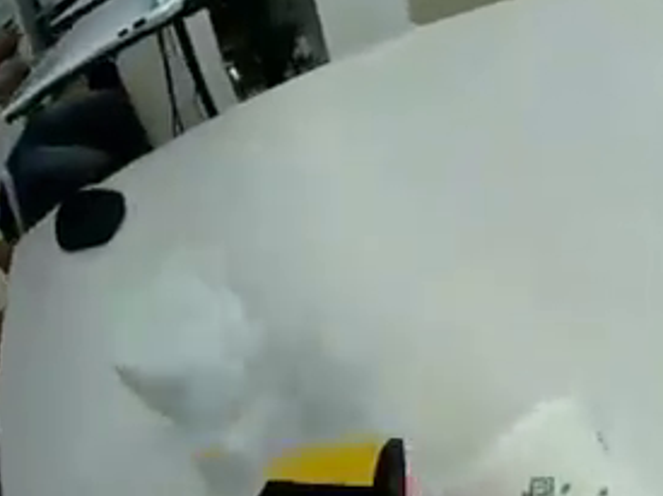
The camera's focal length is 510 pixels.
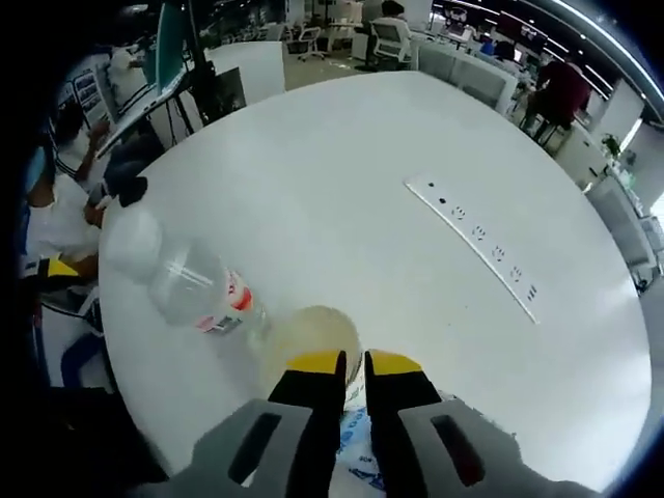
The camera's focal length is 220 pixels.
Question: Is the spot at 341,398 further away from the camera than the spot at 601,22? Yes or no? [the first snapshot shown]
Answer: no

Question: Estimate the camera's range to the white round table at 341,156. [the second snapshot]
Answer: 34.0 centimetres

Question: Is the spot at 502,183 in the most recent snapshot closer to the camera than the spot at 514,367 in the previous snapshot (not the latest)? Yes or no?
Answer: no

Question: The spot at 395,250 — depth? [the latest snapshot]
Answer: 26.6 centimetres

